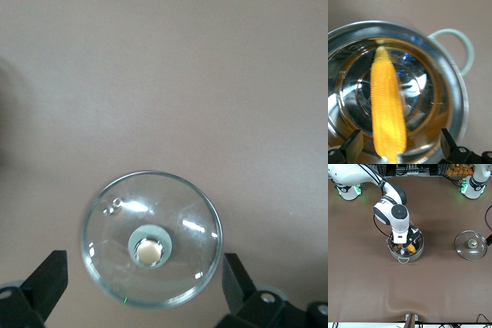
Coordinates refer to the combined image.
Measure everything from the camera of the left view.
How far forward of the tool tip is the lid @ (185, 205), along the tool axis, in cm?
Close to 28.7 cm.

Horizontal alignment with the lid @ (185, 205) requires moving which way, left or right?
Should be right.

